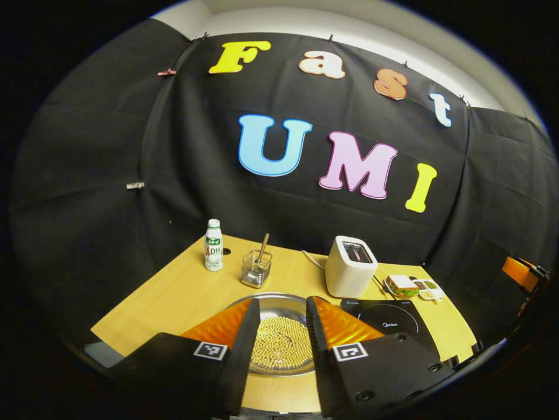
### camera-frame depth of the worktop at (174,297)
about 419 mm

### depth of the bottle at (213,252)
about 569 mm

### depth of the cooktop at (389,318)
about 374 mm

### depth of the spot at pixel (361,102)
about 739 mm

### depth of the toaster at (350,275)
about 515 mm

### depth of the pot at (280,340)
about 338 mm

